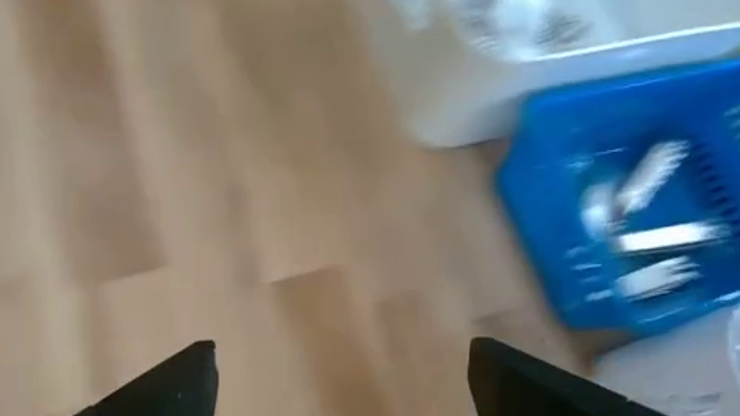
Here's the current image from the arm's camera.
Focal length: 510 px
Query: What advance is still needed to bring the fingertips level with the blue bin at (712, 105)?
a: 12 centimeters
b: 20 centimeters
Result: b
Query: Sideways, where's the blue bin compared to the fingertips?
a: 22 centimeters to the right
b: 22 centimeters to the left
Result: a
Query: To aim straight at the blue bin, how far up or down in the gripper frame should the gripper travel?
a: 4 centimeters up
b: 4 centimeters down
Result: a
